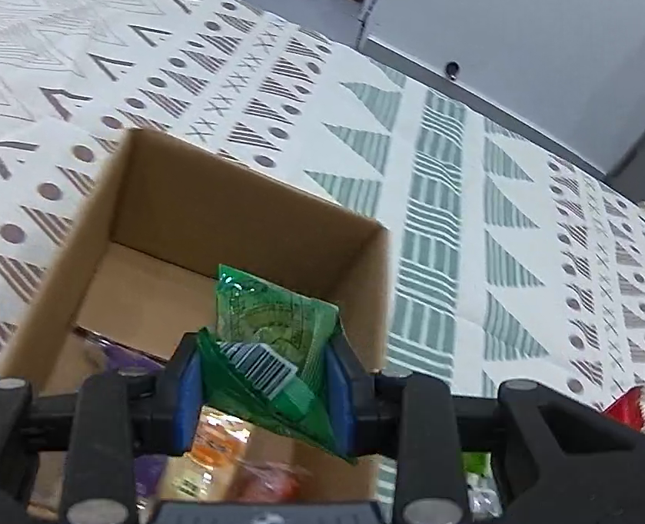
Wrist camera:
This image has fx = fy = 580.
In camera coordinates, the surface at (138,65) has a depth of 48.4 cm.
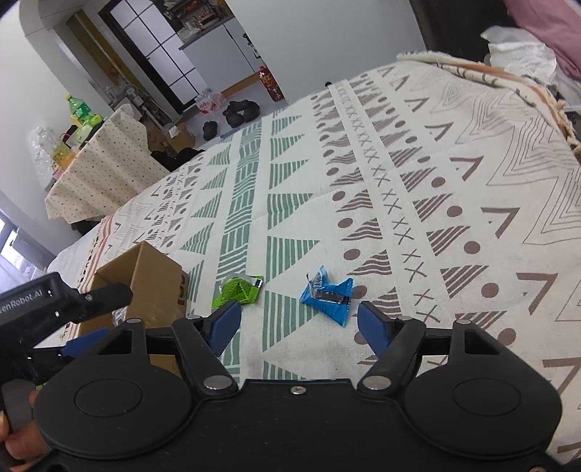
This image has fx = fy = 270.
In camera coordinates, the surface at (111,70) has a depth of 215.1 cm.
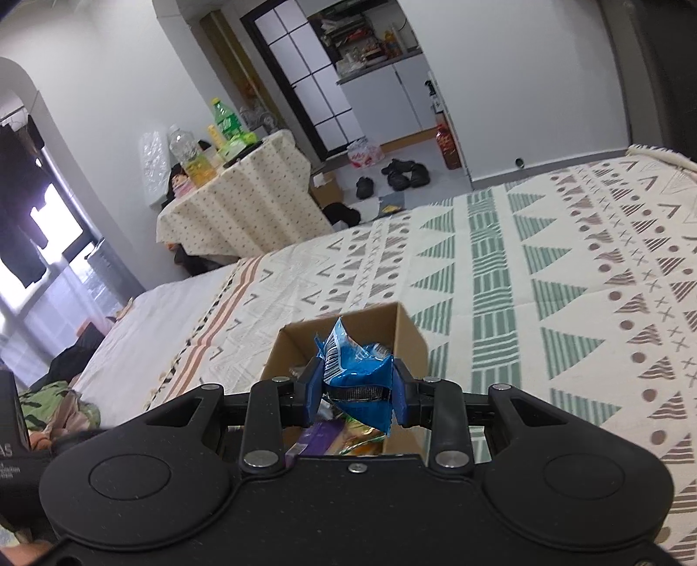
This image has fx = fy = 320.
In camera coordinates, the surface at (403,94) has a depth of 226.0 cm.
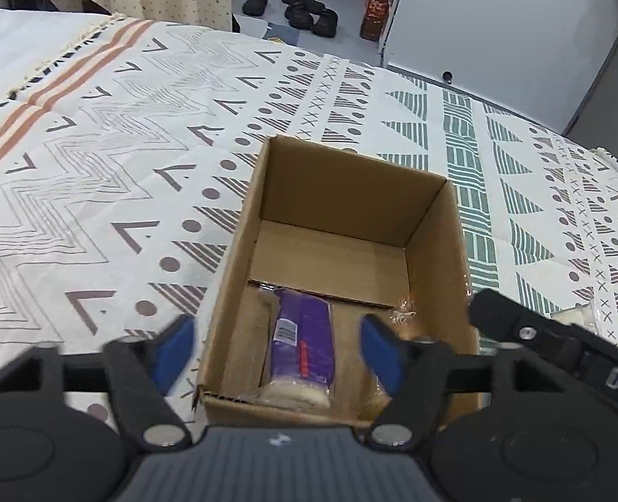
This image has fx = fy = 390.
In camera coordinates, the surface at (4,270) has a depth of 26.7 cm.
